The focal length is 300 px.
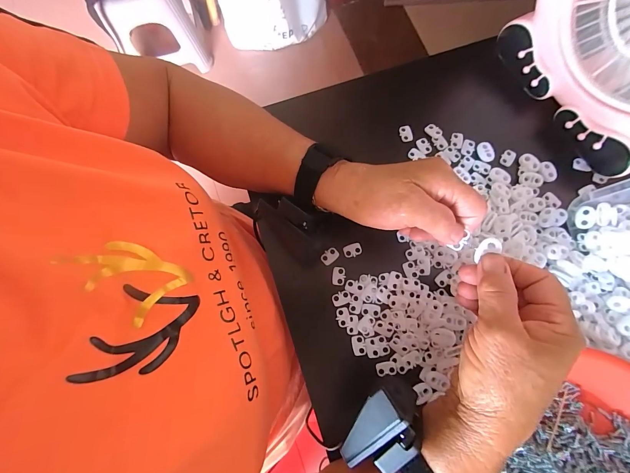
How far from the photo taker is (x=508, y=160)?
329 mm

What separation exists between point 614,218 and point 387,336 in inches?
9.72

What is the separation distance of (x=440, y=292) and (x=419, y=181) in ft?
0.460

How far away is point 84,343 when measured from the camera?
15.3 centimetres

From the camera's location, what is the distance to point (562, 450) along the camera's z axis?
0.843 feet

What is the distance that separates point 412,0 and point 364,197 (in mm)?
1512

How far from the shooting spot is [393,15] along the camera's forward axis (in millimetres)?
1354

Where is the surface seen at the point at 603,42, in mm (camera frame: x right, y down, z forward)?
(311, -209, 322)

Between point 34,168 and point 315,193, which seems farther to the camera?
point 315,193

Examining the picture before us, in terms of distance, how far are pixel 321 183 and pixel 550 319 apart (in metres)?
0.184

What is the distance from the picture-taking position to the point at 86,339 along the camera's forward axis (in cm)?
15.5

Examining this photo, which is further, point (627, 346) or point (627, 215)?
point (627, 215)

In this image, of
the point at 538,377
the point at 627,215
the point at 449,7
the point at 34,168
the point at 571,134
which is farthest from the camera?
the point at 449,7

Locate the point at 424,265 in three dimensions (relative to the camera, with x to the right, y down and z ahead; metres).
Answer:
(0.112, 0.030, 0.305)

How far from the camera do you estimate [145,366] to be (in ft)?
0.545

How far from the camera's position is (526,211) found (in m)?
0.312

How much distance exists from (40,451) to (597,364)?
15.20 inches

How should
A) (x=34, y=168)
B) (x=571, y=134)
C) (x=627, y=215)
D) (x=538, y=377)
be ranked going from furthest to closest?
(x=571, y=134)
(x=627, y=215)
(x=538, y=377)
(x=34, y=168)

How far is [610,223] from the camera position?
289 millimetres

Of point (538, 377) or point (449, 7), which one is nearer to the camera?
point (538, 377)

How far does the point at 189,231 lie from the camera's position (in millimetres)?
219

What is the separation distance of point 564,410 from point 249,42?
1.489m

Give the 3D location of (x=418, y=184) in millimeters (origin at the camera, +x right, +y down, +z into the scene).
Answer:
(74, -37, 213)
